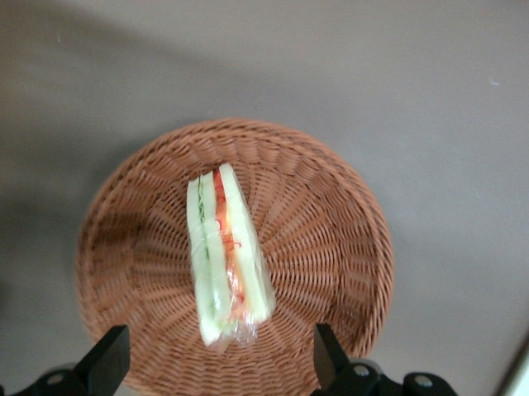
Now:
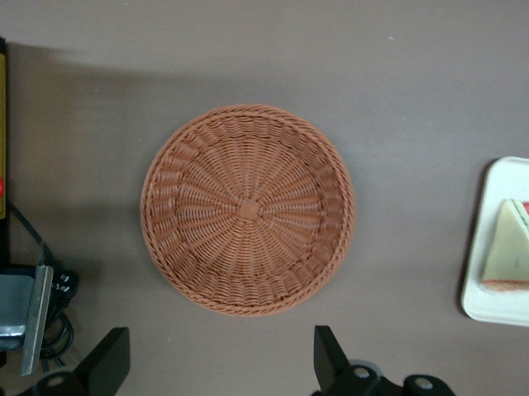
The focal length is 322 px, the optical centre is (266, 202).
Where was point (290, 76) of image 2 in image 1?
[345, 97]
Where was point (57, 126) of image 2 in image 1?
out of view
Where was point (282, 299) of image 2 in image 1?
out of view
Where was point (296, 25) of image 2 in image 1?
[373, 27]
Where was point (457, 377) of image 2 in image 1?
out of view
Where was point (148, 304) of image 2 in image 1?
[64, 359]
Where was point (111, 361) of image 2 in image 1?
on the gripper
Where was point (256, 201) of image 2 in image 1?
hidden
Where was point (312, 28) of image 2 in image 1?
[394, 39]
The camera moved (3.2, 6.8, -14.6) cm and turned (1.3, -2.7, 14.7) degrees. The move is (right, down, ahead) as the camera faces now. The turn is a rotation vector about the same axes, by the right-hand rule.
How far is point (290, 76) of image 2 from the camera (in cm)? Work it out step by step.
Same point in image 1: (345, 97)
Lens distortion: small
Without the rotation = (345, 97) rotated by (-1.3, 2.7, -14.7) degrees = (332, 85)
Parallax in x = 332 - 290 = 42 px
Pixels from centre = 332 - 266 = 66 px
Depth = (focal length * move right - pixels from centre * move ahead) / parallax = (322 * 3.2 - 66 * (-14.6)) / 42 = (1030.4 - (-963.6)) / 42 = 1994 / 42 = 47.5 cm
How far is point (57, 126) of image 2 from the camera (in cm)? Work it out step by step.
Same point in image 1: out of view, so can't triangulate
Depth ≈ 46.9 cm
